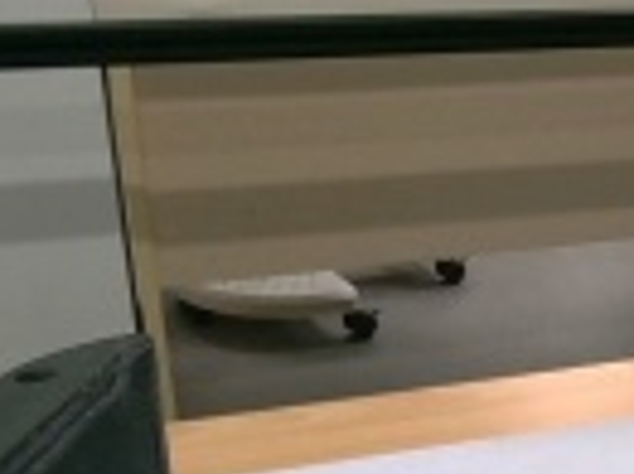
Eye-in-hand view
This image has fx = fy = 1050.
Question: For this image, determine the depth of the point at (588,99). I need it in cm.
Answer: about 150 centimetres

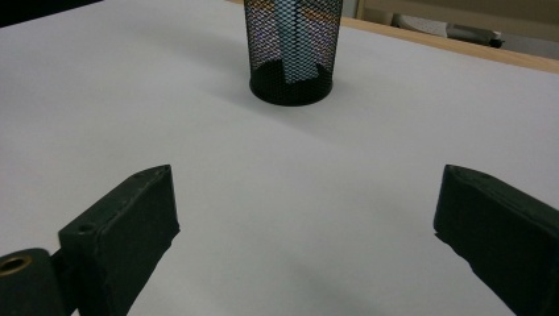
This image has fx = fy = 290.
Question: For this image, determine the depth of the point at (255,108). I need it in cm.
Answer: about 26 centimetres

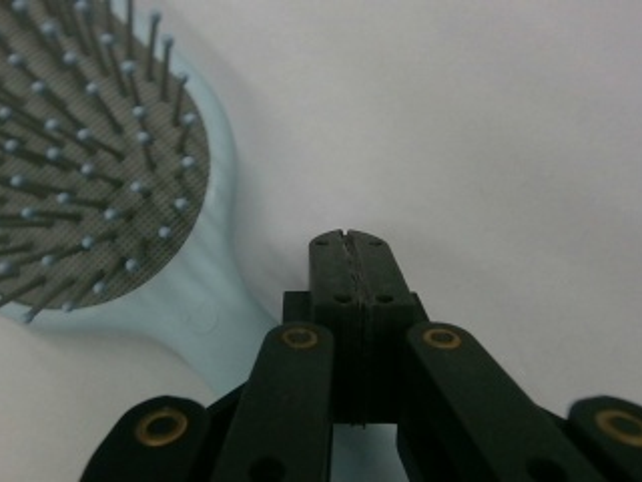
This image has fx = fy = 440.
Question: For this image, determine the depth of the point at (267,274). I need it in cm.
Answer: about 16 centimetres

